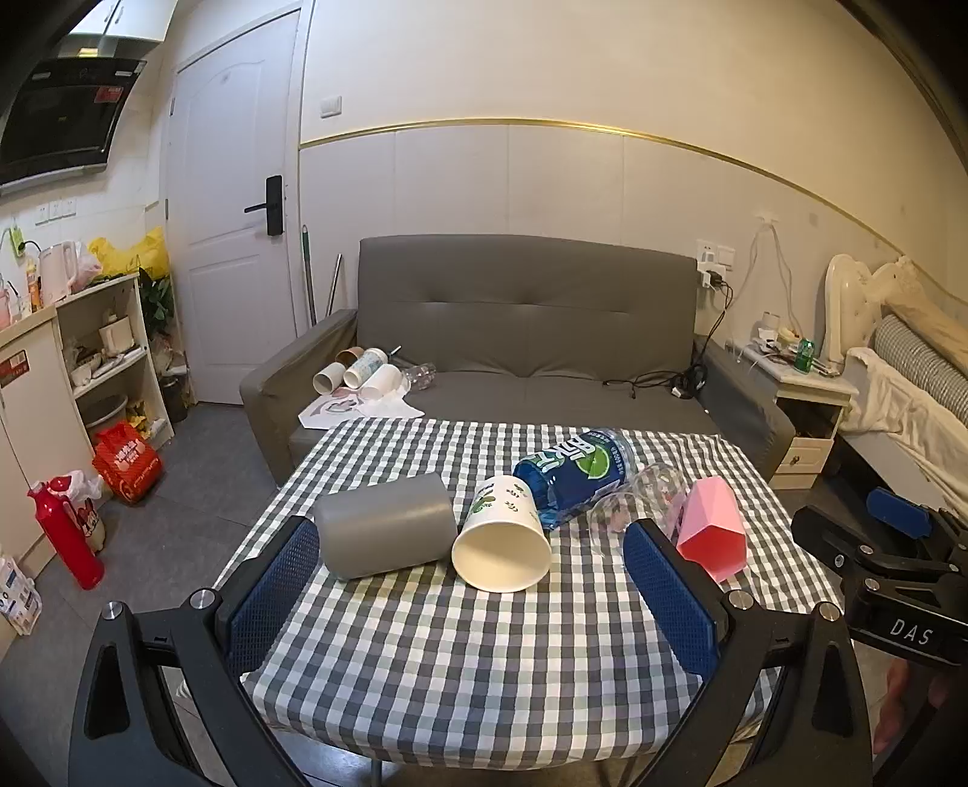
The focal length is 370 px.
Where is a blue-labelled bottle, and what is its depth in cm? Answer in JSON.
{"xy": [566, 476], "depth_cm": 30.6}
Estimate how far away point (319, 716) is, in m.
0.16
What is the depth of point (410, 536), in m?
0.26
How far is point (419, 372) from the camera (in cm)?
109.1
